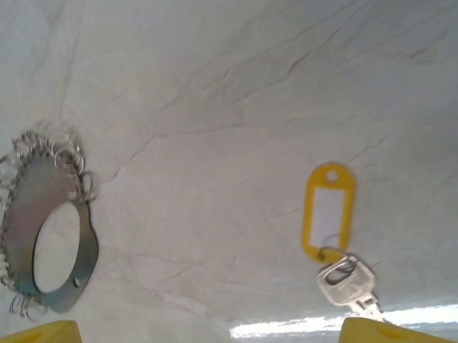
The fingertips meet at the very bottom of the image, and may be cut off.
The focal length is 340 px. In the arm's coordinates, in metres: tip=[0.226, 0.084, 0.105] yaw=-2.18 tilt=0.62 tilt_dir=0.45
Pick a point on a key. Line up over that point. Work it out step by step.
Key: at (347, 285)
Where the gripper would land: (306, 249)
Error right in the image ≈ 0.021 m
Error up in the image ≈ -0.016 m
Image right, in the arm's axes = (cos(yaw), sin(yaw)) = (cos(-2.18), sin(-2.18)) = (-0.572, -0.820)
Image up, in the arm's axes = (-sin(yaw), cos(yaw)) = (0.820, -0.572)
Move = error right × image right + error up × image up = 0.021 × (-0.572, -0.820) + (-0.016) × (0.820, -0.572) = (-0.025, -0.008) m
Goal = tip + move = (0.226, 0.084) + (-0.025, -0.008) = (0.201, 0.076) m
Length of the move = √((-0.025)² + (-0.008)²) = 0.026 m
Already lined up (within 0.02 m)? 0.026 ≥ 0.02, so no
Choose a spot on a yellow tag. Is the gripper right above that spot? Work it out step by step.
Yellow tag: at (328, 211)
Where the gripper would land: (306, 249)
Error right in the image ≈ 0.010 m
Error up in the image ≈ 0.020 m
Image right, in the arm's axes = (cos(yaw), sin(yaw)) = (cos(-2.18), sin(-2.18)) = (-0.572, -0.820)
Image up, in the arm's axes = (-sin(yaw), cos(yaw)) = (0.820, -0.572)
Move = error right × image right + error up × image up = 0.010 × (-0.572, -0.820) + 0.020 × (0.820, -0.572) = (0.011, -0.020) m
Goal = tip + move = (0.226, 0.084) + (0.011, -0.020) = (0.237, 0.064) m
Length of the move = √(0.011² + (-0.020)²) = 0.023 m
Lined up (within 0.02 m)? 0.023 ≥ 0.02, so no
